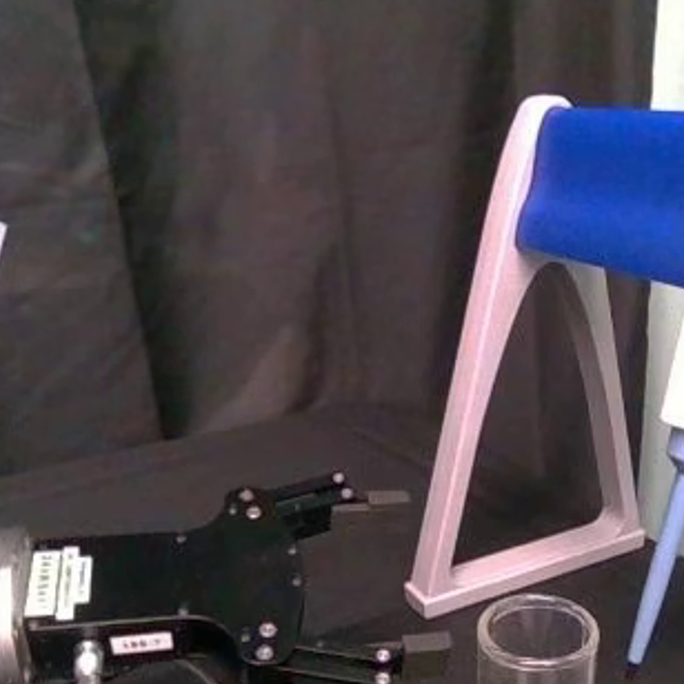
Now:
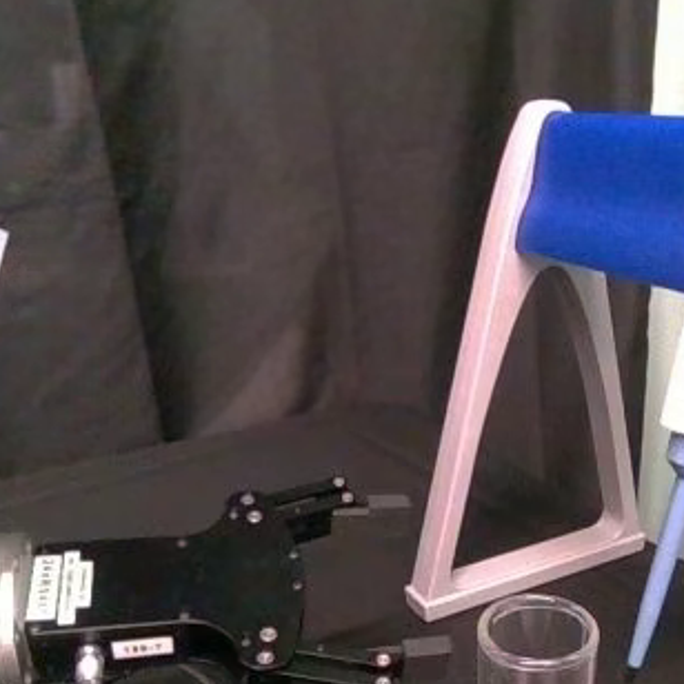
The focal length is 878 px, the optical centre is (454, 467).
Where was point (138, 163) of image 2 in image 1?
[137, 159]
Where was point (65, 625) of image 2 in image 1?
[64, 620]
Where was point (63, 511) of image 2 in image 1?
[62, 508]
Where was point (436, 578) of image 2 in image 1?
[436, 575]
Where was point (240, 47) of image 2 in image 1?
[240, 43]
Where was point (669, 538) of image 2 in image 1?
[669, 535]
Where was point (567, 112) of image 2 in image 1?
[566, 107]
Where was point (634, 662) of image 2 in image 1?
[634, 659]
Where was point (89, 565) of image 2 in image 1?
[88, 560]
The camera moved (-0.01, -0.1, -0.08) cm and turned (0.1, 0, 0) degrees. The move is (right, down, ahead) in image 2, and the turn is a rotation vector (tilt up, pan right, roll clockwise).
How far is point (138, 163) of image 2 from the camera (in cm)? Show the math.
Same point in image 1: (137, 159)
Lens distortion: small
With the camera's turn undone = (137, 159) rotated by (-0.1, 0, 0) degrees = (137, 161)
Shift in y = 161 - 163 = -2 px, too small to triangulate
Estimated depth: about 65.2 cm
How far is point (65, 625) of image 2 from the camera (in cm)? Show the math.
Same point in image 1: (64, 620)
Lens distortion: small
With the camera's turn undone = (64, 620) rotated by (-0.1, 0, 0) degrees = (64, 622)
Shift in y = 622 - 625 = -3 px, too small to triangulate
Estimated depth: about 29.8 cm
